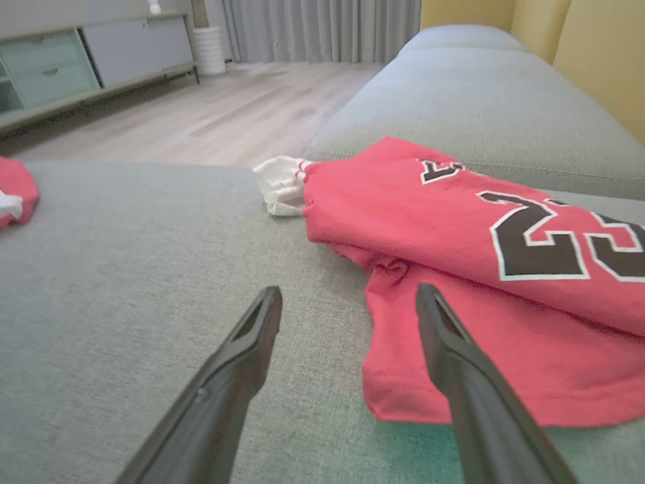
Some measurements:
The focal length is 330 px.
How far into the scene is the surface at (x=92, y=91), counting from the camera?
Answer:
2.013 m
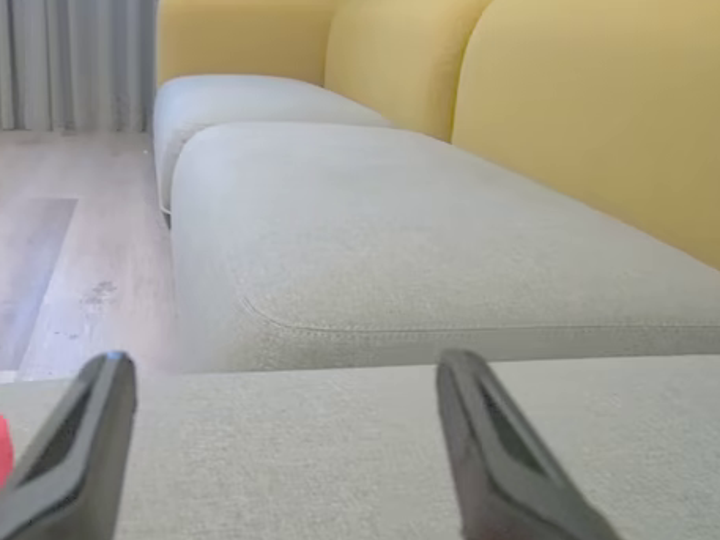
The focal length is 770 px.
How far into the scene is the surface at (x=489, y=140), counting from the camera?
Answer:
1.566 m
